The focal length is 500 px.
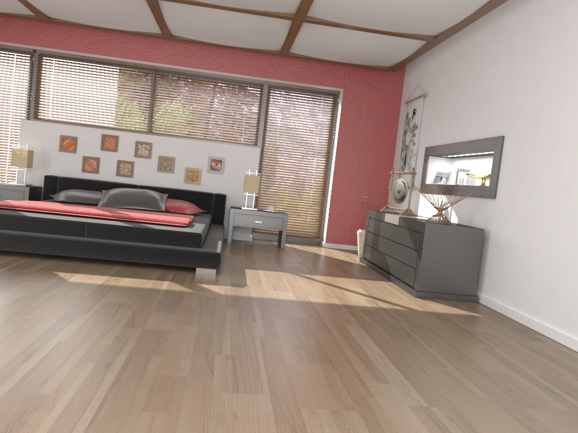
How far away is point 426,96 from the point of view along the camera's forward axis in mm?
5786

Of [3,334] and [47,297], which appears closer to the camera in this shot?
[3,334]

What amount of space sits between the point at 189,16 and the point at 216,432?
14.6ft

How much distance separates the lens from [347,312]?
3295mm

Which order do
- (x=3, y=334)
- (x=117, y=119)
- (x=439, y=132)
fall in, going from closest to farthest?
(x=3, y=334), (x=439, y=132), (x=117, y=119)

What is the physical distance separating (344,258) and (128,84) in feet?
11.5

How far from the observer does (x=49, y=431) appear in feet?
4.79

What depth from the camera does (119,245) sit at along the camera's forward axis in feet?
12.7

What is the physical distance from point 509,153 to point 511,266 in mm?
898

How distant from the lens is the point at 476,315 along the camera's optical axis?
3623mm

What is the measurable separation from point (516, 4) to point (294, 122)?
3.21 meters

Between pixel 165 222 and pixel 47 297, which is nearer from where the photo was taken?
pixel 47 297

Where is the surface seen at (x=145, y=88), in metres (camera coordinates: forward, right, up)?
(6.44, -1.84, 1.65)

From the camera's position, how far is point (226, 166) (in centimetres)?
635

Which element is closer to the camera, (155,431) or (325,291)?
(155,431)

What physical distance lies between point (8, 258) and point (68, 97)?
321cm

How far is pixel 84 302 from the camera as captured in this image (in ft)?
9.28

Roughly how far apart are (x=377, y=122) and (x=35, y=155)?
432 centimetres

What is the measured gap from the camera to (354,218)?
22.0 feet

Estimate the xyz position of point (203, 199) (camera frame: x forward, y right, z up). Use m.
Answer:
(6.17, -1.05, 0.21)

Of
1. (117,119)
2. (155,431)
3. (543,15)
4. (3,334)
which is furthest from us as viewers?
(117,119)

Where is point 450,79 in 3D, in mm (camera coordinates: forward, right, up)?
(5169, 1670, 1413)

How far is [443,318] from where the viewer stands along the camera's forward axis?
342cm
